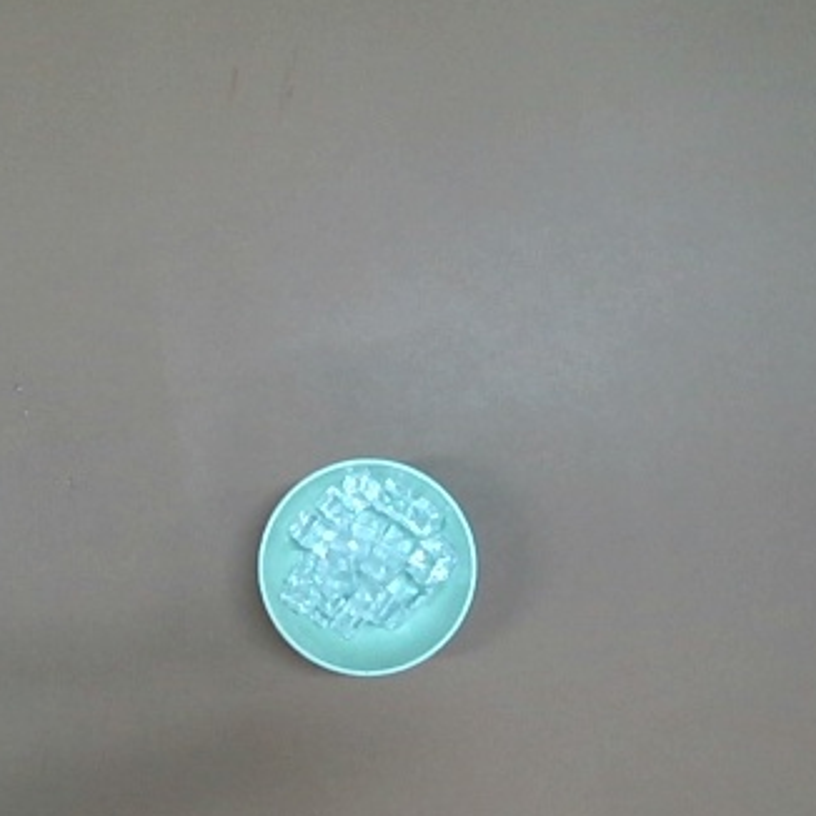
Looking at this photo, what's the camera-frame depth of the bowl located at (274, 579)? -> I'd say 0.610m.
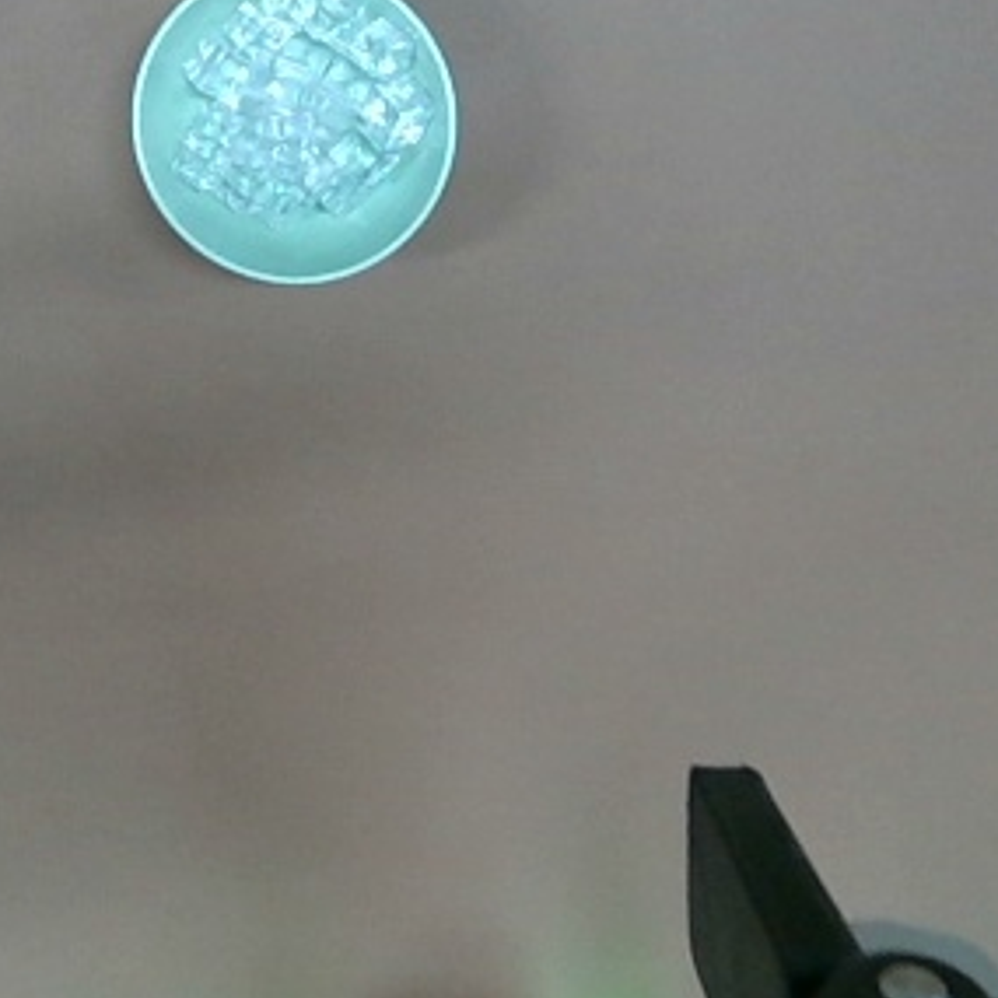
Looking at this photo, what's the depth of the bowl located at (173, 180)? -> I'd say 0.583m.
